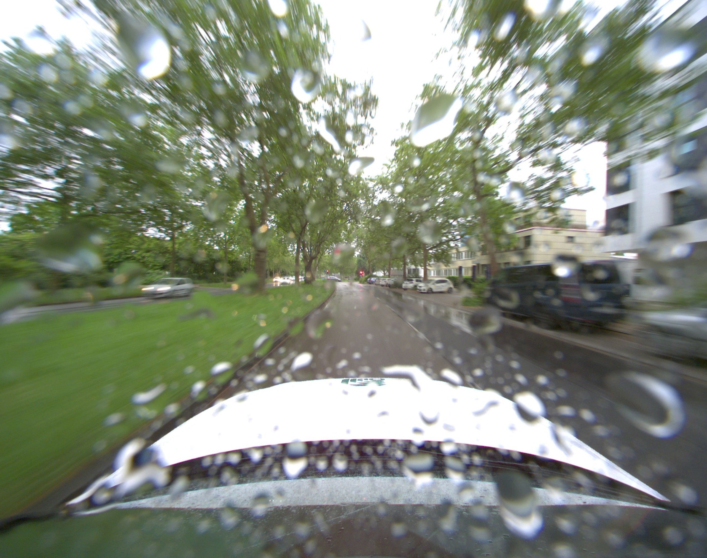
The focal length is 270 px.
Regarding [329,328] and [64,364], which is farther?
[329,328]

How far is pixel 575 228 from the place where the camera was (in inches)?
1151

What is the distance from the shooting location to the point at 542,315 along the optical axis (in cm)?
802

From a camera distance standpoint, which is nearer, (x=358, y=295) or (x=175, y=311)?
(x=175, y=311)

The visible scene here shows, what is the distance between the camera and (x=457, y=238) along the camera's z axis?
29.0 meters

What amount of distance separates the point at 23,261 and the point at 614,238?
4418cm

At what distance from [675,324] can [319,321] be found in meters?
8.42

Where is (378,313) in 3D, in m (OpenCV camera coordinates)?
(1.02, 1.42, 11.02)

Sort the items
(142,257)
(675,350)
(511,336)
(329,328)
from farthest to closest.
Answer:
(142,257) → (329,328) → (511,336) → (675,350)

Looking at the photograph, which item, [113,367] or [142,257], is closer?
[113,367]

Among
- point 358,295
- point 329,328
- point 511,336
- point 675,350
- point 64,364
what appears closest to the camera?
point 64,364

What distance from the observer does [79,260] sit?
2722 centimetres

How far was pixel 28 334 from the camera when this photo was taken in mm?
5034

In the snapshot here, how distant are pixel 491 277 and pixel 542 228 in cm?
2394

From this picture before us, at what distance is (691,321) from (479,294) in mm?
9592

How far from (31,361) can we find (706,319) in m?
9.90

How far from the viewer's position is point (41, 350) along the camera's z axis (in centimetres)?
426

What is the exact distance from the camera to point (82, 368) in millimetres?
3653

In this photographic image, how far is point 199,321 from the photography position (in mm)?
6440

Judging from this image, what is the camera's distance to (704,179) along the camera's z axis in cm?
1428

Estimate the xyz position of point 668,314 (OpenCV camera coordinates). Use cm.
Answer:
(587, 66, 484)

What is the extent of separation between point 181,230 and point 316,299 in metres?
26.6

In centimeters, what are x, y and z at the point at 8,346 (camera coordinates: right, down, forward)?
(-566, 109, 454)
